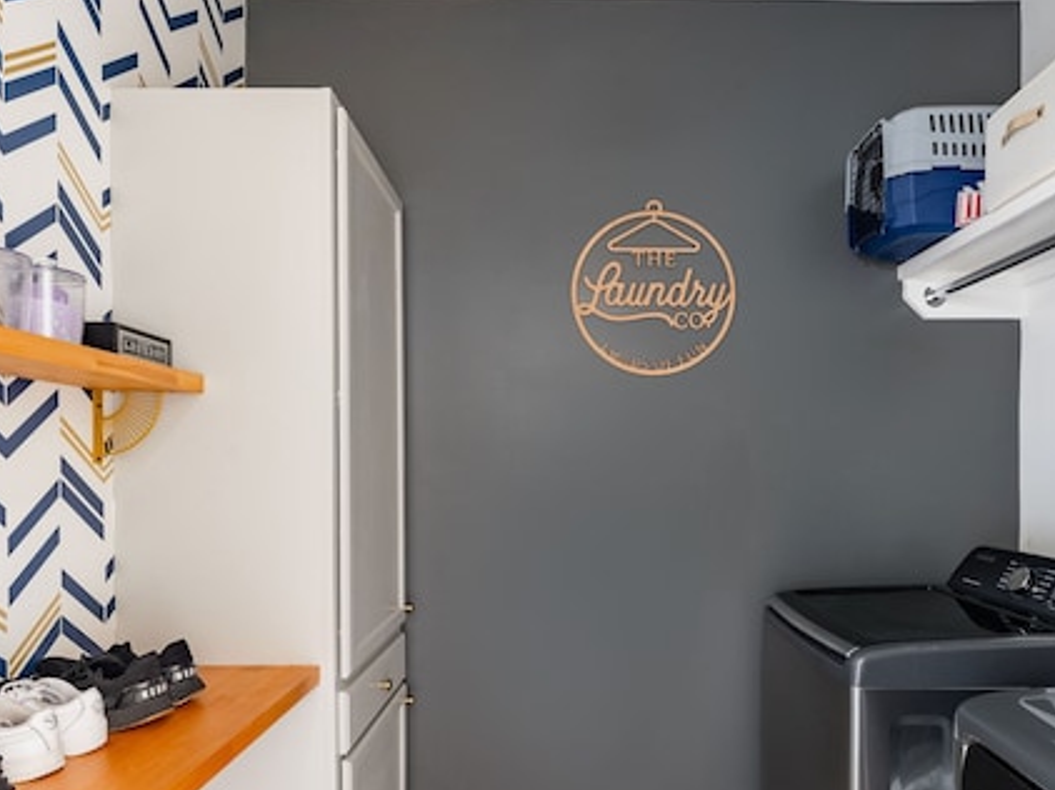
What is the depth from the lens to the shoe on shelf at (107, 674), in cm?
139.9
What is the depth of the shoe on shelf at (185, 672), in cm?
147.8
